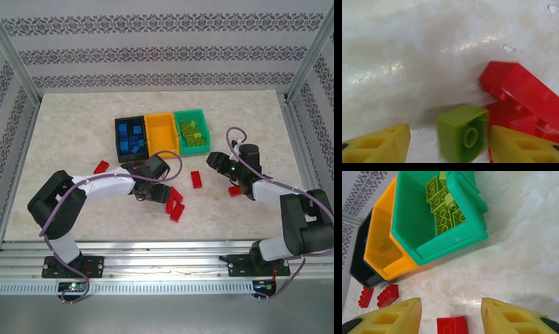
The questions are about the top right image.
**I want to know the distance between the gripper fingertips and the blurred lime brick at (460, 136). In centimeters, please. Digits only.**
1.3

